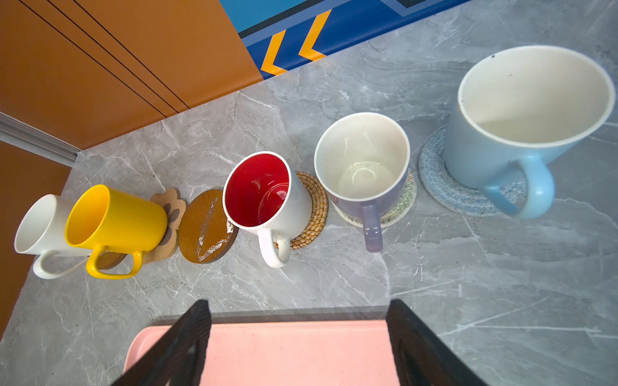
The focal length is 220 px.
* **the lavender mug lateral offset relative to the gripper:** right: 0.081 metres
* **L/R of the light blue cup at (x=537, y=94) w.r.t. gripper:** right
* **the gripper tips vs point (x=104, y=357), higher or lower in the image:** higher
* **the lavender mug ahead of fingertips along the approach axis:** 0.202 metres
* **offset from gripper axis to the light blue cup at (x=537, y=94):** right: 0.199 metres, then up: 0.071 metres
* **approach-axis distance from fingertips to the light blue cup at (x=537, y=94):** 0.130 metres
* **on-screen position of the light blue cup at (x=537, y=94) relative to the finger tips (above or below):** above
